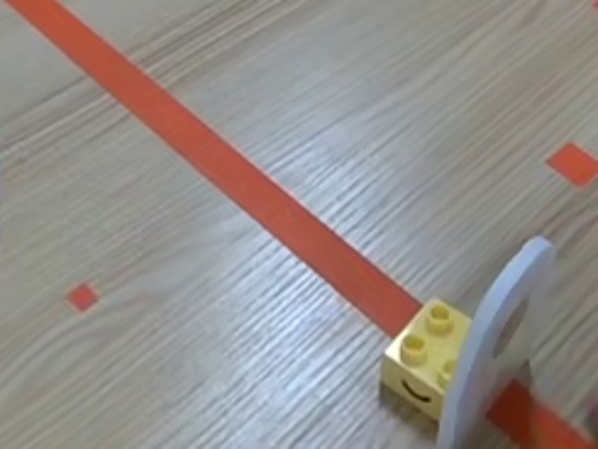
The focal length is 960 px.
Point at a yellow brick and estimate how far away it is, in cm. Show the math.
Location: (423, 357)
Edges: (407, 400), (439, 303)
Size in pixels = √((439 − 407)² + (400 − 303)²) = 102 px
Real size ≈ 3.6 cm
Distance = focal length × real size ÷ size in pixels = 960 × 3.6 ÷ 102 = 33.9 cm
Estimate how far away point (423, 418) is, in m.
0.34
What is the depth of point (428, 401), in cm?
33.4
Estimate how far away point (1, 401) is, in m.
0.34
